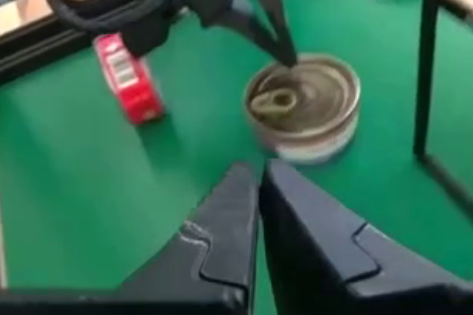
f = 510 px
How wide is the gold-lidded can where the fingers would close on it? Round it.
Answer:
0.09 metres
